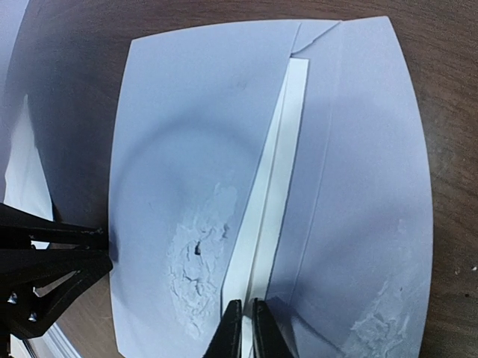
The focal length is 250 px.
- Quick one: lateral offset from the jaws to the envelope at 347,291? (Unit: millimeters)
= 35 right
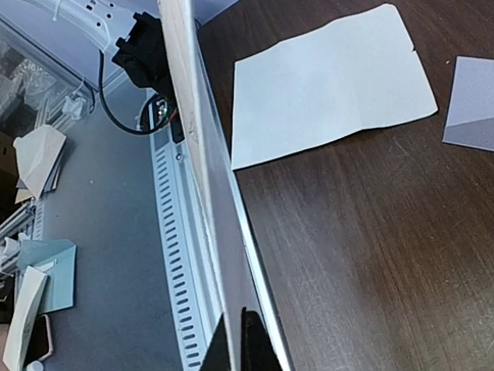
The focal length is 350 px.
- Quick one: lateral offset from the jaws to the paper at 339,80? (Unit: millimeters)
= 125 right
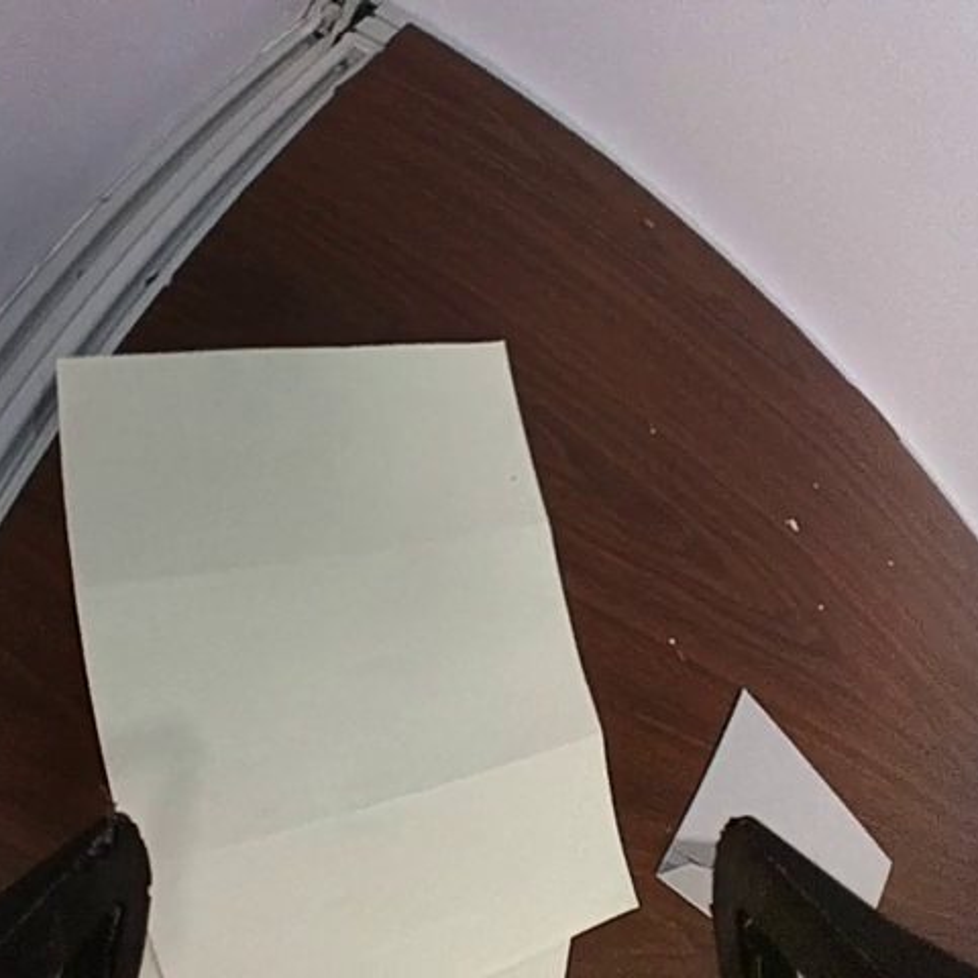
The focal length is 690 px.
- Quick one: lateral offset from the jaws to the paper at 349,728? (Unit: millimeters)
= 28 left
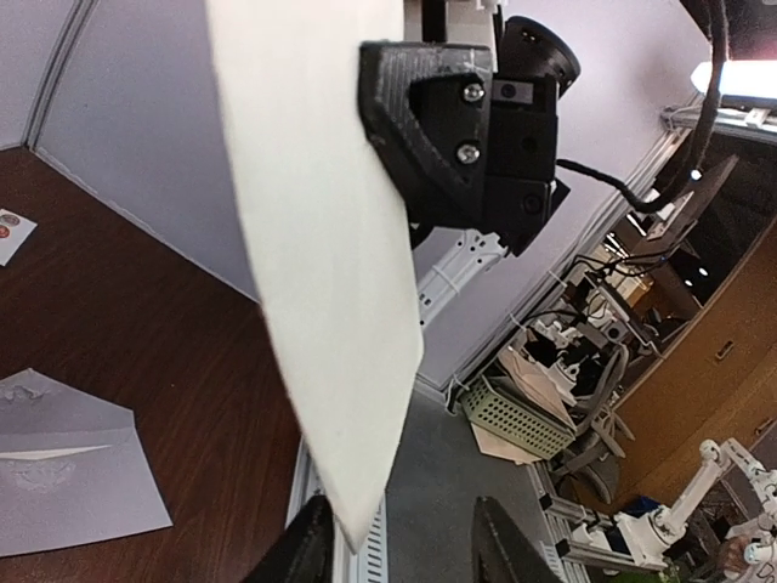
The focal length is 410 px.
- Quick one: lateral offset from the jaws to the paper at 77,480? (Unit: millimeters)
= 281 left
